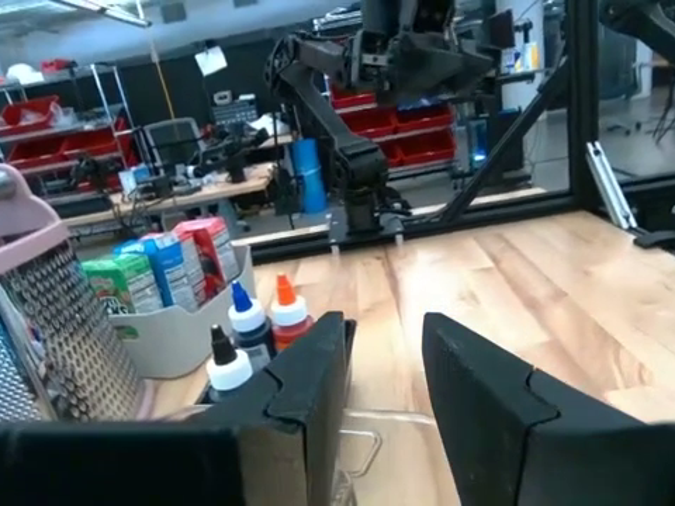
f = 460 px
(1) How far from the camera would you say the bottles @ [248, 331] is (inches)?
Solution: 14.6 inches
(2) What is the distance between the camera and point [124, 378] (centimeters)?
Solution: 42.3 centimeters
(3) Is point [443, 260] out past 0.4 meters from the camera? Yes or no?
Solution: Yes
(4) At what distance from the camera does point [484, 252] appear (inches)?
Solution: 25.7 inches
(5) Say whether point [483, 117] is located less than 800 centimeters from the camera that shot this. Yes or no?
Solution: Yes
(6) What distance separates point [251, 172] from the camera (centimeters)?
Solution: 238.1 centimeters
